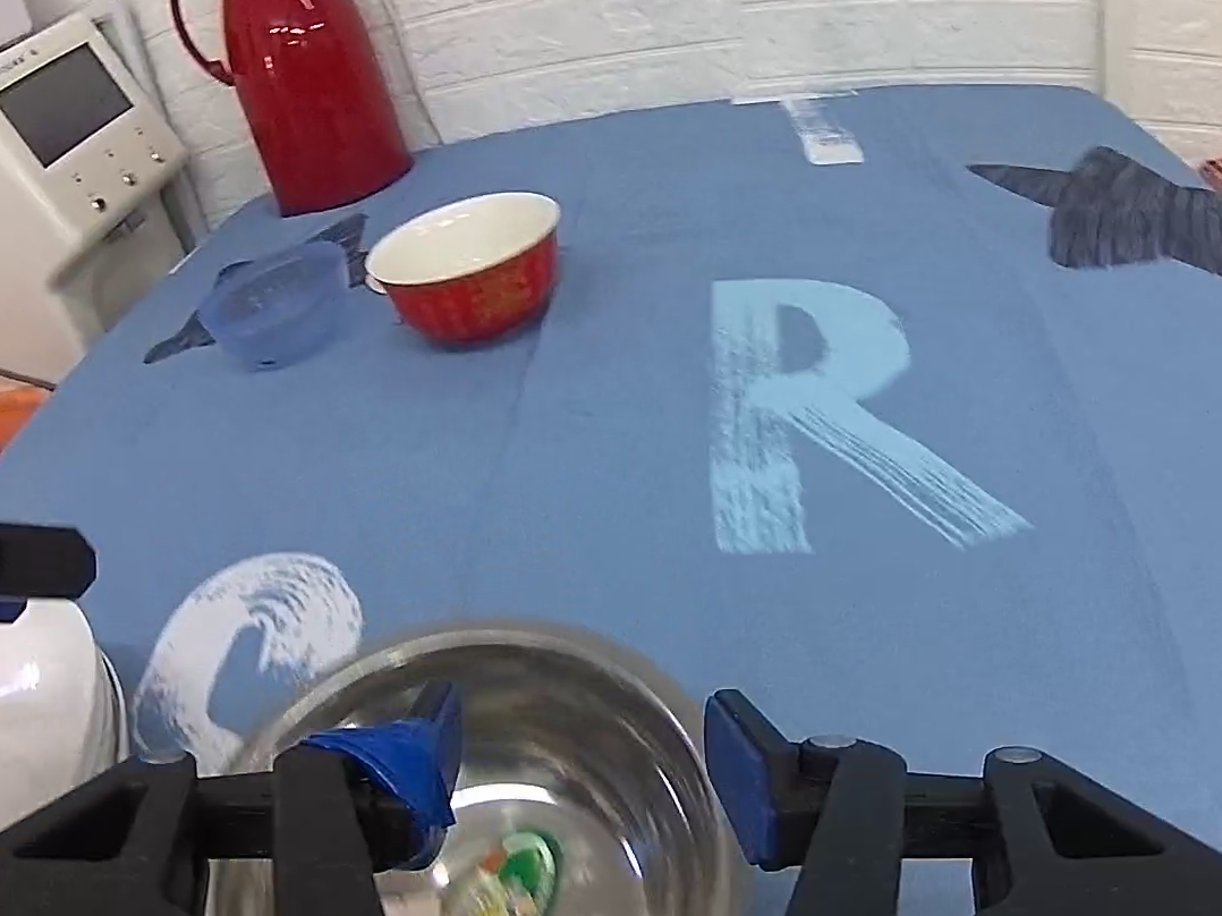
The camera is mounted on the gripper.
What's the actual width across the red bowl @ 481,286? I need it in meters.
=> around 0.09m
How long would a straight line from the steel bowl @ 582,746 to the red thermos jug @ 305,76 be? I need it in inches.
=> around 26in
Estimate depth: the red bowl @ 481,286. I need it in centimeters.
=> around 41cm
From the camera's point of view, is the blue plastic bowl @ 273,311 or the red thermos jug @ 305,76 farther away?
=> the red thermos jug
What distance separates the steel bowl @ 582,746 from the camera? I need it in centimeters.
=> around 22cm
